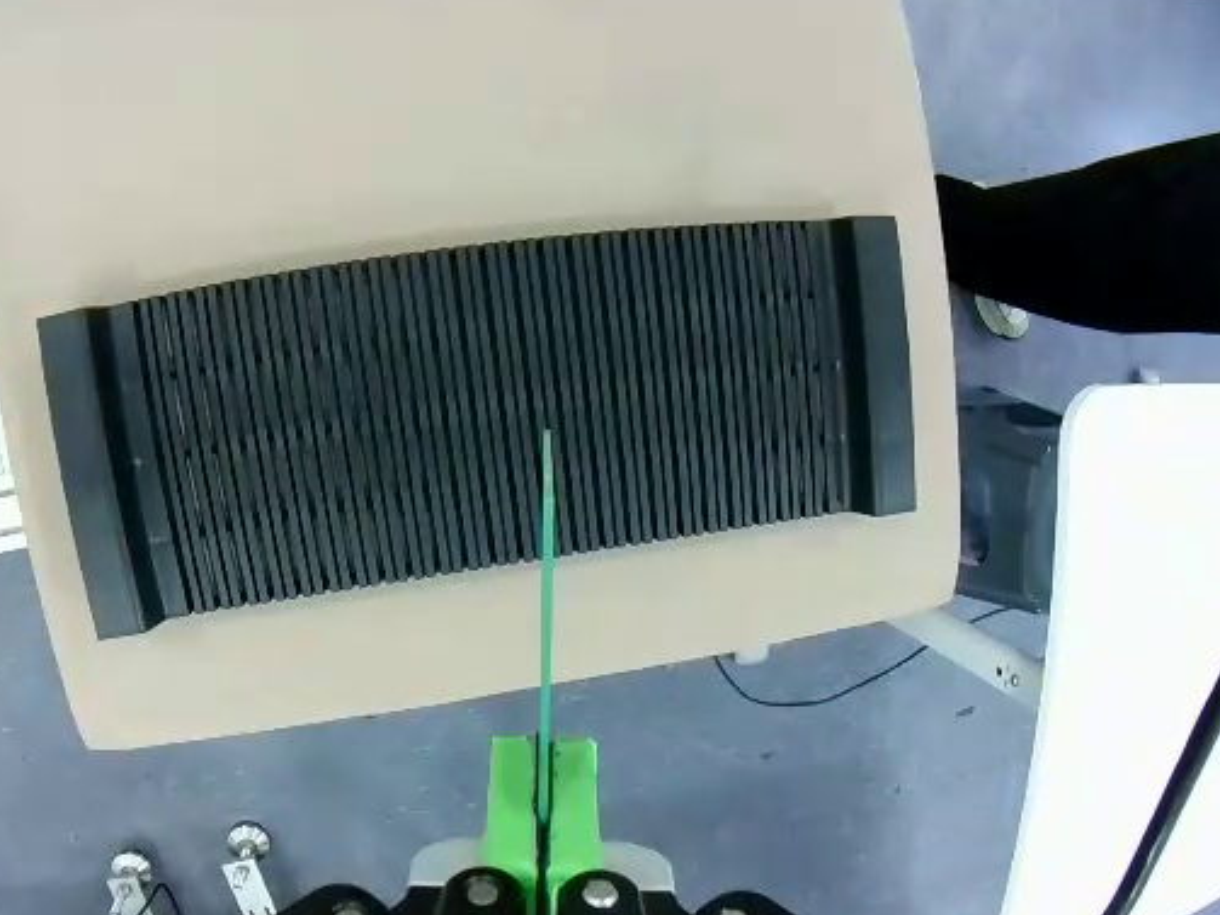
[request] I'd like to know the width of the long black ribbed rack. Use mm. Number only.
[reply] 177
